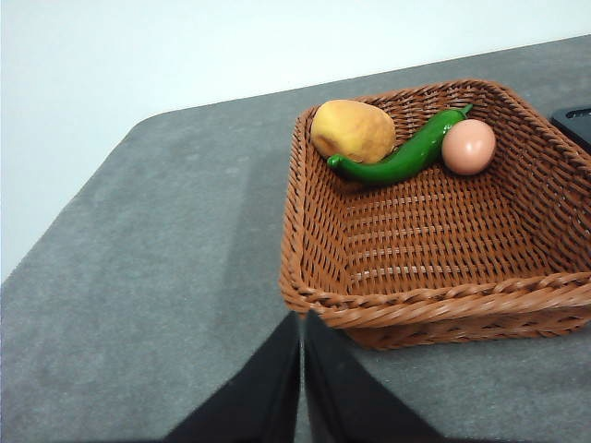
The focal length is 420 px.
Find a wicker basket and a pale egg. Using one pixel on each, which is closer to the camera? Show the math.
Wicker basket: pixel (434, 299), depth ≈ 19.2 cm
Pale egg: pixel (468, 147), depth ≈ 34.5 cm
Comparison: 19.2 < 34.5
Answer: wicker basket
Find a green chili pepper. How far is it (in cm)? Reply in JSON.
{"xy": [406, 153], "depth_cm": 37.1}
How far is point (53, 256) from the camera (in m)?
0.397
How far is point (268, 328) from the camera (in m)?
0.276
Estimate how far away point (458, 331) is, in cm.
22.5
